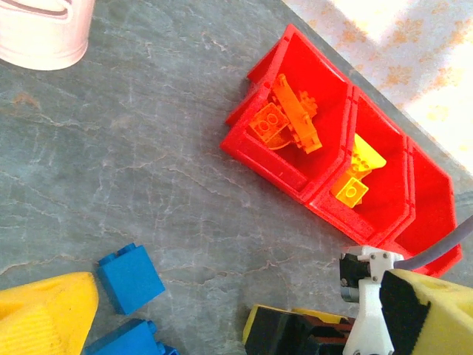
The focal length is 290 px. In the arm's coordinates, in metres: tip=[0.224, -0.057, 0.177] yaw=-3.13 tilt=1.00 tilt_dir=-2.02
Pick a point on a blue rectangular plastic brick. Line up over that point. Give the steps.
Blue rectangular plastic brick: pixel (131, 339)
Going straight down, the gripper lands at: (125, 295)
Offset right in the image: about 0.008 m
Offset up in the image: about -0.027 m
Image right, in the arm's axes = (cos(yaw), sin(yaw)) = (cos(-3.13), sin(-3.13)) = (-1.000, -0.012)
Image up, in the arm's axes = (-sin(yaw), cos(yaw)) = (0.012, -1.000)
Move = offset right * image right + offset up * image up = 0.008 * (-1.000, -0.012) + (-0.027) * (0.012, -1.000) = (-0.008, 0.027) m
Target = tip + move = (0.224, -0.057) + (-0.008, 0.027) = (0.216, -0.030) m
Distance to move = sqrt((-0.008)^2 + 0.027^2) = 0.028 m
Lined up before the move (within 0.02 m)? 0.028 >= 0.02, so no
